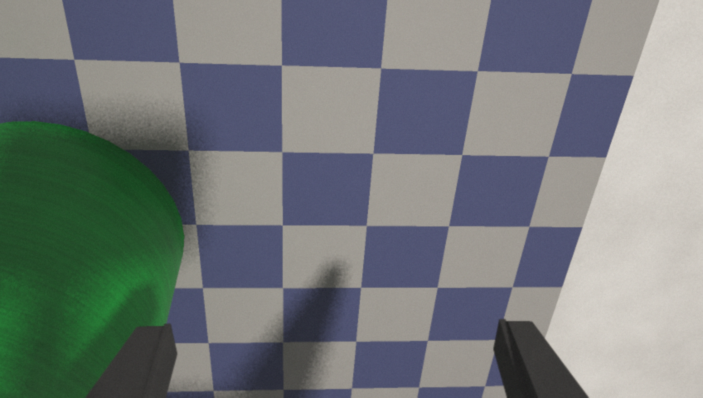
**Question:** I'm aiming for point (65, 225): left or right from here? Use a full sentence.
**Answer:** To bring the tool in line with point (65, 225), nudge it left.

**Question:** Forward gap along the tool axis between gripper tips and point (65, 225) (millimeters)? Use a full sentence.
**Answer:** Measured along the approach axis, the fingertips are short of point (65, 225) by 46 millimeters.

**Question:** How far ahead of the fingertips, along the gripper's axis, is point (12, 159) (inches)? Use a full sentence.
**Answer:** Ignoring sideways offset, point (12, 159) is ahead of the fingertips along the approach axis by 2.7 inches.

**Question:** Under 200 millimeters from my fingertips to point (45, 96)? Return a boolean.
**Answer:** True

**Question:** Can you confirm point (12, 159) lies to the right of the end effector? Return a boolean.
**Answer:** False

